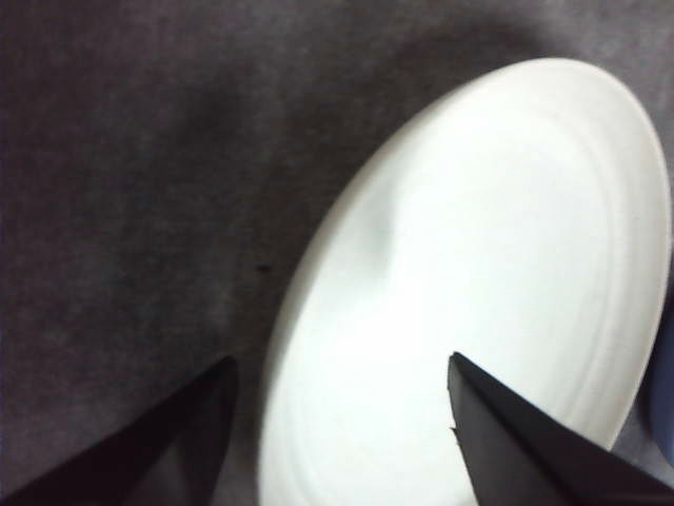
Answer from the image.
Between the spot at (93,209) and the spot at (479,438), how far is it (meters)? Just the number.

0.097

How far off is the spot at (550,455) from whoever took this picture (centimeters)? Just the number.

7.6

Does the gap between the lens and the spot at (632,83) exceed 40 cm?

Nope.

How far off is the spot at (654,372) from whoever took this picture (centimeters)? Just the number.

29.8

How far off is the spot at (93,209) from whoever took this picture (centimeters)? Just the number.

10.7

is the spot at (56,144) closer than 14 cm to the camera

Yep.

